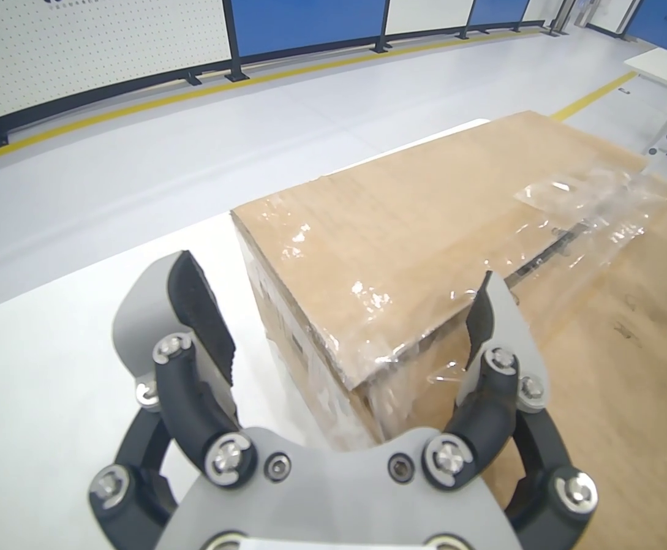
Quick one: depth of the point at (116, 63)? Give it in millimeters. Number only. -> 1579
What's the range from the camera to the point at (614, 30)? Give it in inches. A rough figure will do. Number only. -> 144
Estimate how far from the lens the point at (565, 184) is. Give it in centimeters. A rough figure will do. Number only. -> 18
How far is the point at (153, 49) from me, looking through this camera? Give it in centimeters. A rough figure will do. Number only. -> 164
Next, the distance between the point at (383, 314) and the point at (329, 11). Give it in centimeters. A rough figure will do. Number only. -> 287
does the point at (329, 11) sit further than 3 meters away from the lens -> no
